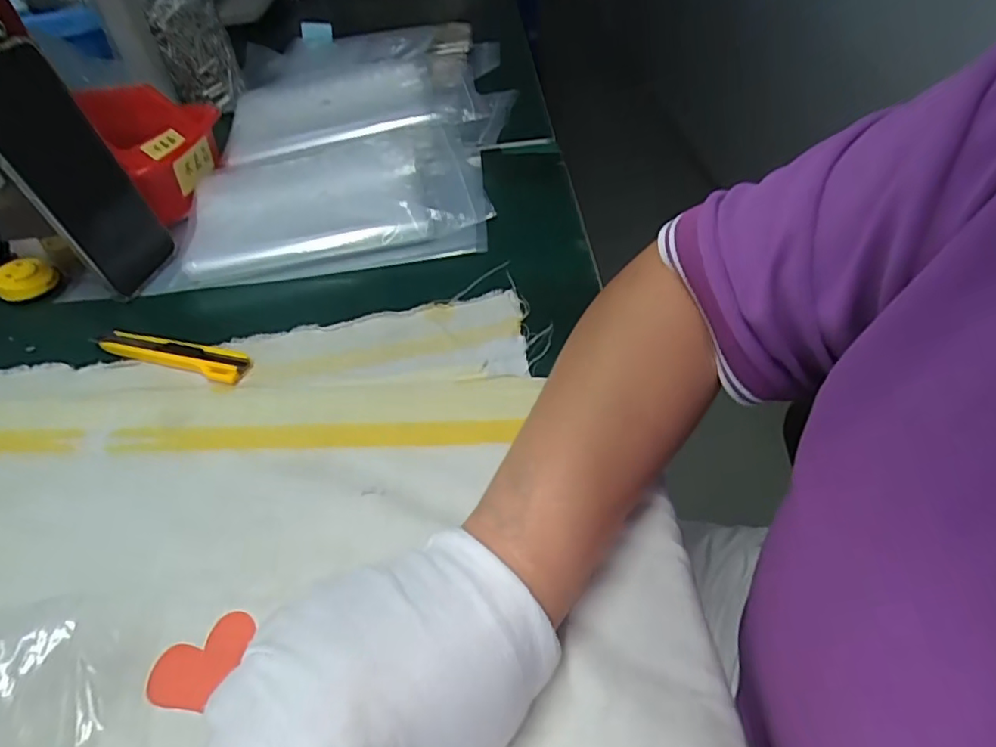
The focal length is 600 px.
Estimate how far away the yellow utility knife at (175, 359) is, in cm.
39.5
